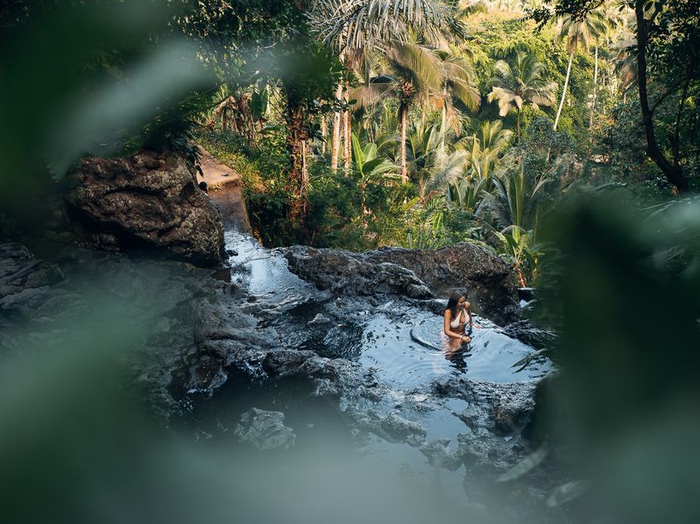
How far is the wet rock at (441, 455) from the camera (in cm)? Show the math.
Edges: (432, 440), (453, 471)
True size ~ 26.8 cm
Size in the image = sqrt((453 - 432)**2 + (471 - 440)**2) = 37 px
Focal length ~ 570 px
Distance = focal length * true size / size in the image = 570 * 26.8 / 37 = 412.9 cm
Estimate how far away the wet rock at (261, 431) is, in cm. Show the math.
Edges: (234, 433), (294, 433)
True size ~ 37.6 cm
Size in the image = 294 - 234 = 60 px
Distance = focal length * true size / size in the image = 570 * 37.6 / 60 = 357.2 cm
